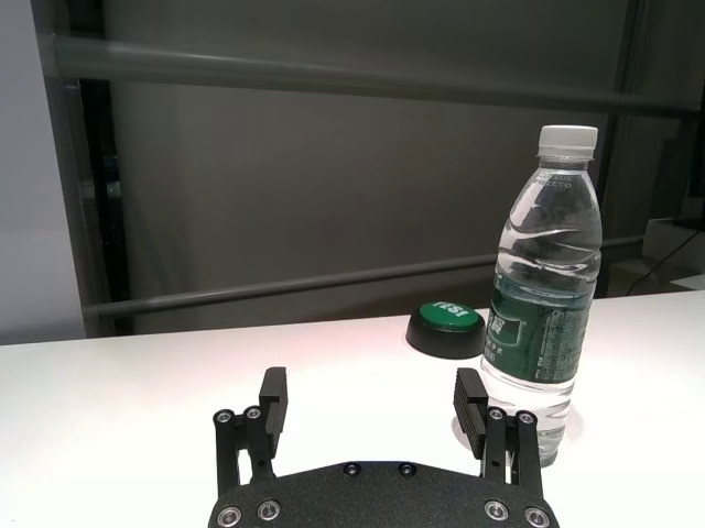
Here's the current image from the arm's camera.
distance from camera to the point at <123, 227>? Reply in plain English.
Along the camera's viewing axis, the point at <123, 227> is 32.1 inches out.
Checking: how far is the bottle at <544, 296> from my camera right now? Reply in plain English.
By my estimate, the bottle at <544, 296> is 10.2 inches from the camera.
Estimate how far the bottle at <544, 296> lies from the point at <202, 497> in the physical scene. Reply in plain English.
The bottle at <544, 296> lies at a distance from the point at <202, 497> of about 9.5 inches.
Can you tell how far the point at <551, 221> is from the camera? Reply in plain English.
From the viewpoint of this photo, the point at <551, 221> is 10.1 inches away.
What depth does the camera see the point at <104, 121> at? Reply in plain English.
The camera's distance to the point at <104, 121> comes out to 30.0 inches.
